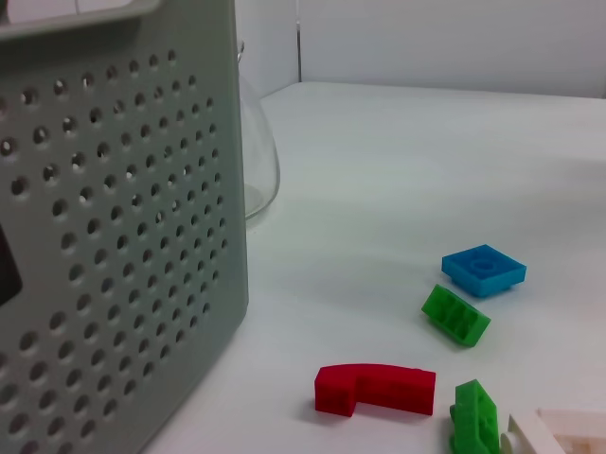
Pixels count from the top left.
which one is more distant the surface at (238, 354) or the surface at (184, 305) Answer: The surface at (238, 354)
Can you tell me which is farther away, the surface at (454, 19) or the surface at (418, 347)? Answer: The surface at (454, 19)
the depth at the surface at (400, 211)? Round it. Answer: 42 cm
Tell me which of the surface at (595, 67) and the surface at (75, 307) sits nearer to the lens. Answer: The surface at (75, 307)
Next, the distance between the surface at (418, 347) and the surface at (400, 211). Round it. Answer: 16 cm
